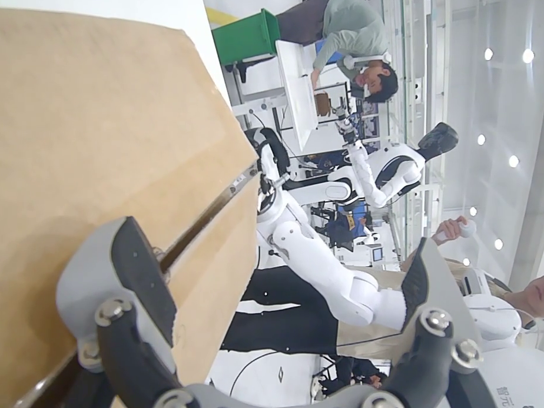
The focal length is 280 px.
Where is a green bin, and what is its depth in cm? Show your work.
Position in the image: (254, 36)
Edge pixels: (243, 19), (251, 56)
Span in pixels = √((251 - 243)² + (56 - 19)²) = 38 px
Physical span ≈ 21.5 cm
Depth = focal length × physical span / span in pixels = 280 × 21.5 / 38 = 158.4 cm
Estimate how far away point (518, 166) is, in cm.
466.8
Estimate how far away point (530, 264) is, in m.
4.899
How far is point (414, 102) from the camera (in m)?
5.533
